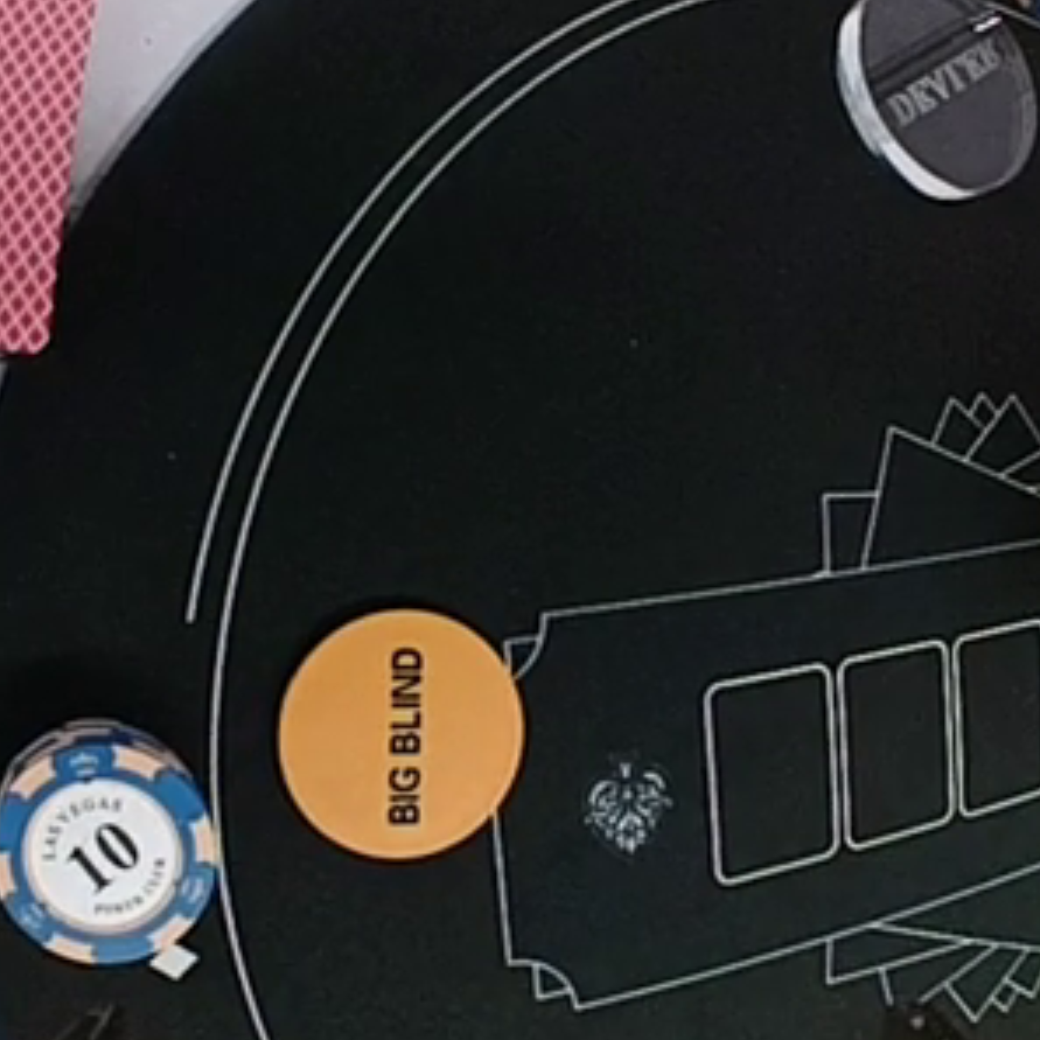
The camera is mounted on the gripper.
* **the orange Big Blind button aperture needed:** 49 mm
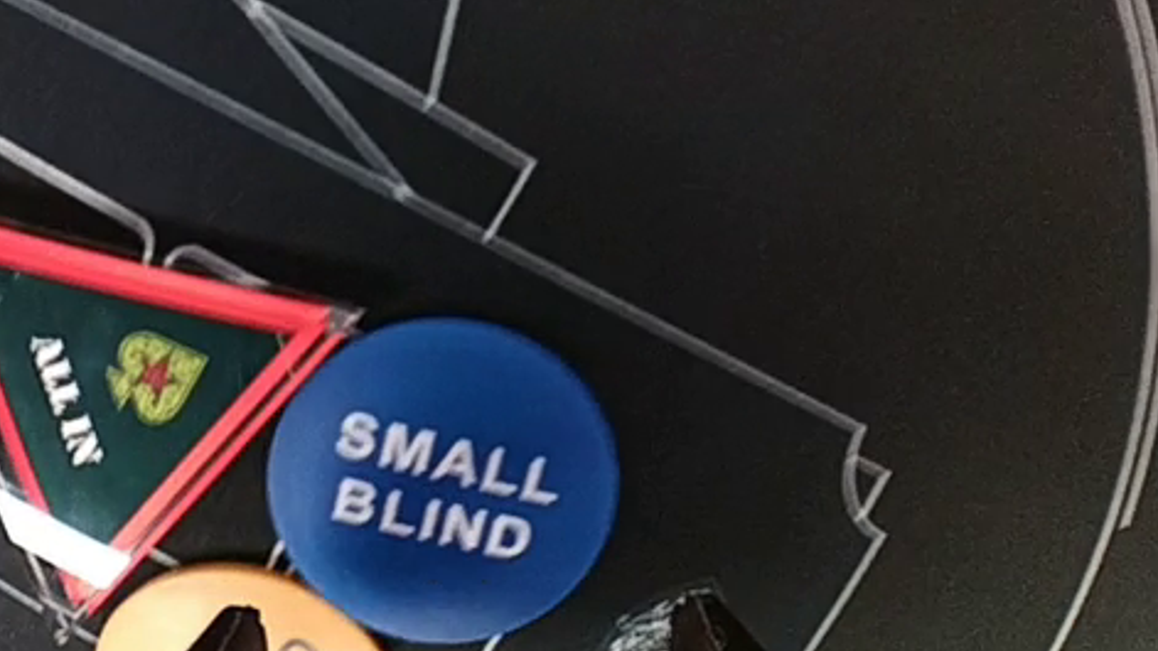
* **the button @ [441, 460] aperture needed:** 48 mm
